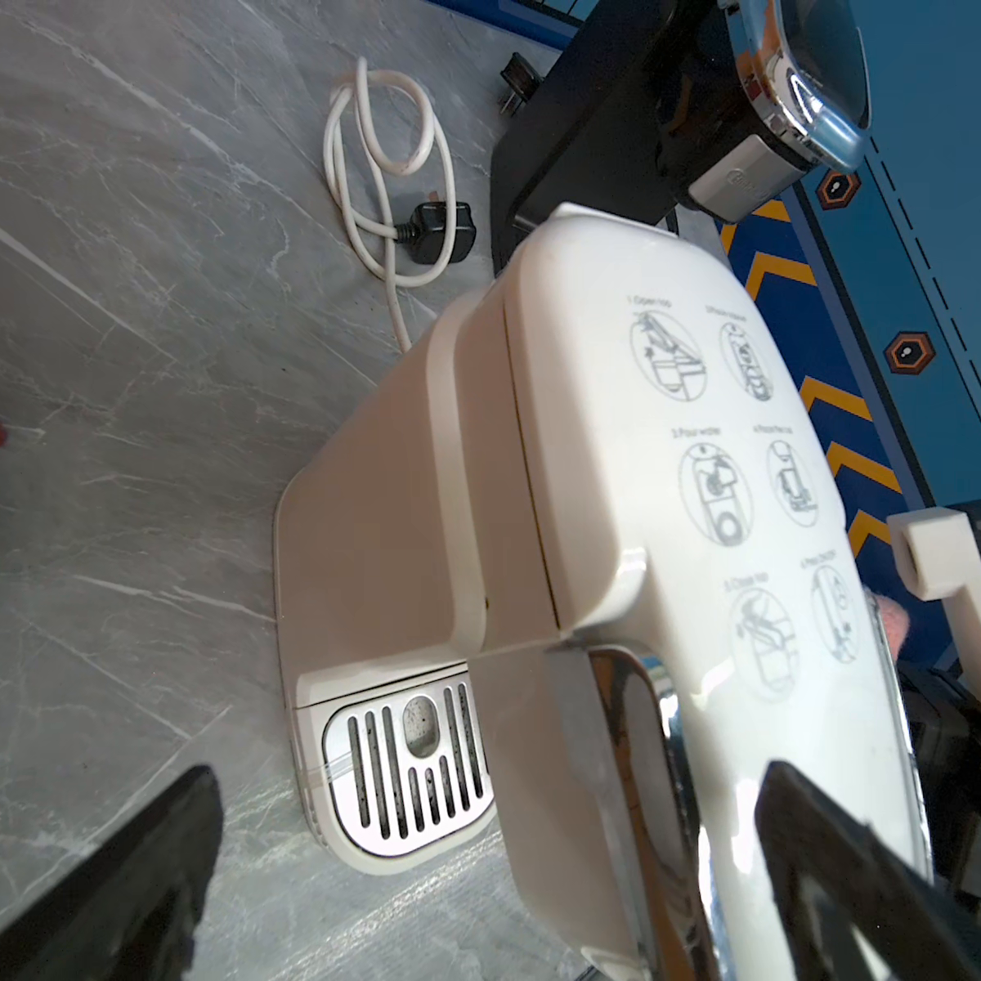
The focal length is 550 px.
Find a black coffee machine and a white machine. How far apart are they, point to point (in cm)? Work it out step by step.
Black coffee machine: pixel (699, 100), depth ~ 30.8 cm
White machine: pixel (579, 611), depth ~ 11.0 cm
Offset in the image plane ~ 24.6 cm
Depth offset = 30.8 - 11.0 = 19.8 cm
Distance = sqrt(offset in the image plane**2 + depth offset**2) = sqrt(24.6**2 + 19.8**2) = 31.6 cm
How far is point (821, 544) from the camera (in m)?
0.136
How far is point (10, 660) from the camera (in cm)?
23.1
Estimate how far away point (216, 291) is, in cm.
32.1
